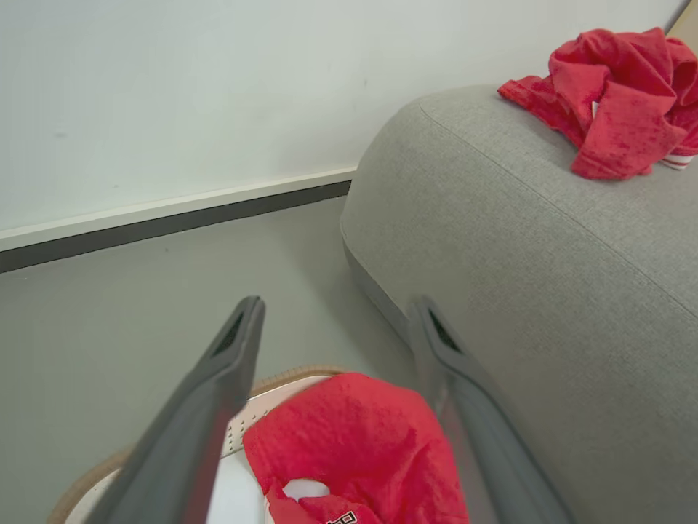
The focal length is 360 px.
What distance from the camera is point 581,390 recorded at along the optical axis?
0.323 metres

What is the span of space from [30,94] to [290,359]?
0.458 m

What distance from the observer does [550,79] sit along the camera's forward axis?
1.327 feet

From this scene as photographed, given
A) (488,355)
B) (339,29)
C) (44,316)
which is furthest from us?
(339,29)

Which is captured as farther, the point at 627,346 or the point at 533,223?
the point at 533,223

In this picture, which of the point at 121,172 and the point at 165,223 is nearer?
the point at 121,172

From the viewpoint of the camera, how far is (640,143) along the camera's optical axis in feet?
1.061

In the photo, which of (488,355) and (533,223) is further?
(488,355)

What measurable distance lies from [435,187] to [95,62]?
421mm

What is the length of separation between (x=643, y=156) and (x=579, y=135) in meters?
0.062

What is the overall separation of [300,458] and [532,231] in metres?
0.320

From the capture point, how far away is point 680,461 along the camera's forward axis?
10.88 inches

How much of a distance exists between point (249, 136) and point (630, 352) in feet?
1.880

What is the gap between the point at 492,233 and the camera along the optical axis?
0.365 meters

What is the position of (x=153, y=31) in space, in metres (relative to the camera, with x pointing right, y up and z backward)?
(-0.234, 0.277, -0.414)

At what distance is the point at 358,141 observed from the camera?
2.462 feet

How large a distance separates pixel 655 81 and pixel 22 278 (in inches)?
31.91

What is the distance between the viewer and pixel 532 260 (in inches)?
13.44

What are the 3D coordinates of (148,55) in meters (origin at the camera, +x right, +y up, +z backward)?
(-0.247, 0.256, -0.427)

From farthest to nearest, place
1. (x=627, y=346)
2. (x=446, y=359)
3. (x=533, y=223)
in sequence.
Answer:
(x=533, y=223), (x=627, y=346), (x=446, y=359)

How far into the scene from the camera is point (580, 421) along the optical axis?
0.329m

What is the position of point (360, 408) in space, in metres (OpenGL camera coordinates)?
(0.011, -0.140, -0.331)

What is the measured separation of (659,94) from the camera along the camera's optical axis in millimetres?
339
